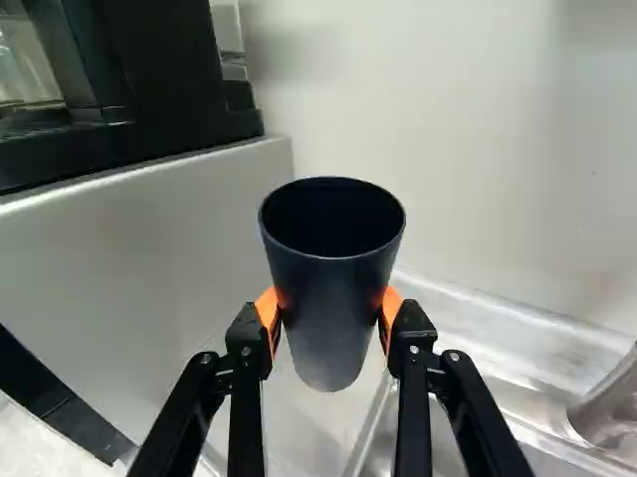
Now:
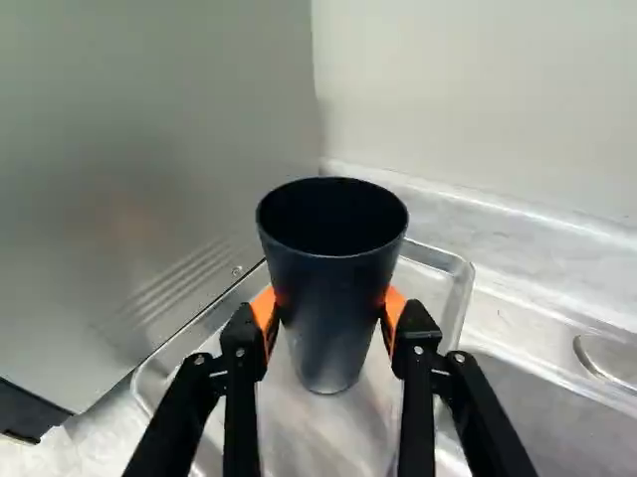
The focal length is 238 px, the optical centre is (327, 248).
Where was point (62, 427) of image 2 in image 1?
[119, 459]
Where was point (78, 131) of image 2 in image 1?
[168, 278]
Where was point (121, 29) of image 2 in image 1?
[193, 224]
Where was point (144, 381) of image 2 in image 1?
hidden
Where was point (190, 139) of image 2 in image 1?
[221, 264]
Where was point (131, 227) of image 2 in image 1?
[185, 321]
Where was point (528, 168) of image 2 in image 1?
[440, 260]
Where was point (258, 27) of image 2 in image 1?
[262, 192]
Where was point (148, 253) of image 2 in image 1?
[192, 334]
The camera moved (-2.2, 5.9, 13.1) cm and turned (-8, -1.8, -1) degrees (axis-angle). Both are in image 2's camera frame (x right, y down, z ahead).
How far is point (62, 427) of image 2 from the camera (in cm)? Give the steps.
Same point in image 1: (119, 459)
Lens distortion: too large to triangulate
Depth ≈ 19.9 cm
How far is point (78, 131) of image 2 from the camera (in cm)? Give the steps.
Same point in image 1: (168, 278)
Lens distortion: too large to triangulate
Depth ≈ 12.9 cm
